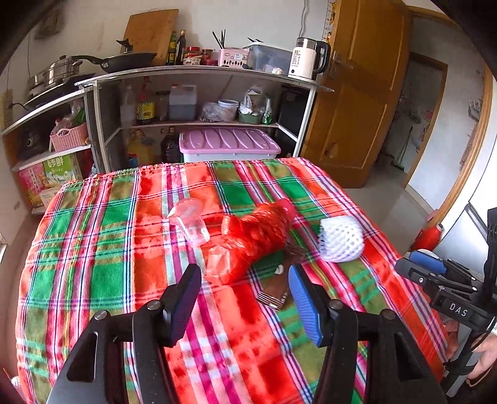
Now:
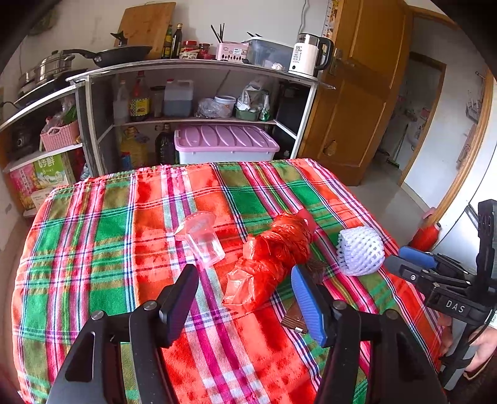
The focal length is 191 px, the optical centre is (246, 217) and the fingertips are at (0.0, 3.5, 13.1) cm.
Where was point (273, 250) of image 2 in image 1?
[249, 230]
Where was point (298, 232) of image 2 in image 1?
[274, 217]
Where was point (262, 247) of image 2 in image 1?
[235, 224]
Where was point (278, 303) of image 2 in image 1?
[255, 281]
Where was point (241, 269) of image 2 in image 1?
[220, 245]
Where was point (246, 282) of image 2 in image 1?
[223, 256]
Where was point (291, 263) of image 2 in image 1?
[265, 244]
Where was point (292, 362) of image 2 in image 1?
[264, 335]
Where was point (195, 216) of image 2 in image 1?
[185, 202]
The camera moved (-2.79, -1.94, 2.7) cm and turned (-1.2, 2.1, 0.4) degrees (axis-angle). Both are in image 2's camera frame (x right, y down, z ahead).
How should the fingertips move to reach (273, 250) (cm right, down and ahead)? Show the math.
Same point in image 1: (249, 230)
Lens distortion: small
With the camera's turn undone = (249, 230) rotated by (1.2, -2.1, -0.4) degrees = (242, 226)
Shift in x = 242 - 273 = -31 px
Pixels from centre = 242 - 246 = -4 px
Depth = (focal length * move right - pixels from centre * move ahead) / shift = (191 * (-2.79) - (-4) * 2.7) / (-31) = (-532.89 - (-10.8)) / (-31) = -522.09 / (-31) = 16.8 cm
Right of the camera = (x - centre x) * depth / focal length = (273 - 246) * 16.8 / 191 = 2.4 cm
Down from the camera = (y - centre y) * depth / focal length = (250 - 217) * 16.8 / 191 = 2.9 cm
From the fingertips = (right, down, depth) - fingertips = (2.4, 2.9, 16.8) - (0.0, 3.5, 13.1) = (2.4, -0.6, 3.7) cm
Is that point where the fingertips would close? no
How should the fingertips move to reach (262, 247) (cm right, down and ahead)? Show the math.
Same point in image 1: (235, 224)
Lens distortion: small
With the camera's turn undone = (235, 224) rotated by (1.2, -2.1, -0.4) degrees = (228, 220)
Shift in x = 228 - 262 = -34 px
Pixels from centre = 228 - 246 = -18 px
Depth = (focal length * move right - pixels from centre * move ahead) / shift = (191 * (-2.79) - (-18) * 2.7) / (-34) = (-532.89 - (-48.6)) / (-34) = -484.29 / (-34) = 14.2 cm
Right of the camera = (x - centre x) * depth / focal length = (262 - 246) * 14.2 / 191 = 1.2 cm
Down from the camera = (y - centre y) * depth / focal length = (247 - 217) * 14.2 / 191 = 2.2 cm
From the fingertips = (right, down, depth) - fingertips = (1.2, 2.2, 14.2) - (0.0, 3.5, 13.1) = (1.2, -1.3, 1.1) cm
Is that point where the fingertips would close? maybe
